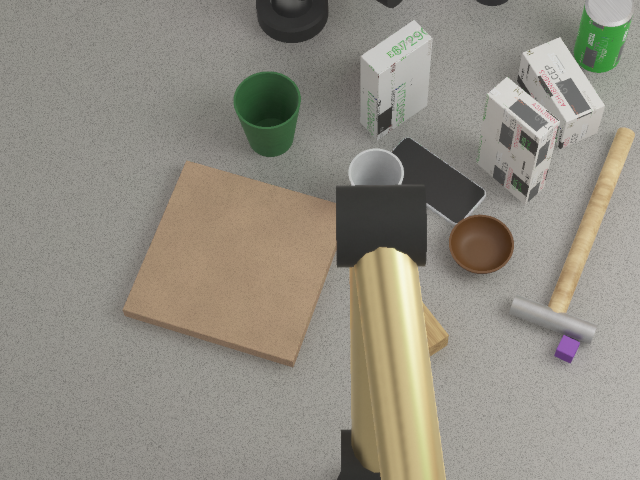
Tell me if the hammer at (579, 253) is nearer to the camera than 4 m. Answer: yes
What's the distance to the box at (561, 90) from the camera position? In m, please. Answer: roughly 1.95 m
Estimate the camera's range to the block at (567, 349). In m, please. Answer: roughly 1.83 m
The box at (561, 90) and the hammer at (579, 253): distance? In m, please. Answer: roughly 0.22 m
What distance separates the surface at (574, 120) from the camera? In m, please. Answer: roughly 1.93 m
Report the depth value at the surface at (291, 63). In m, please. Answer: roughly 2.06 m
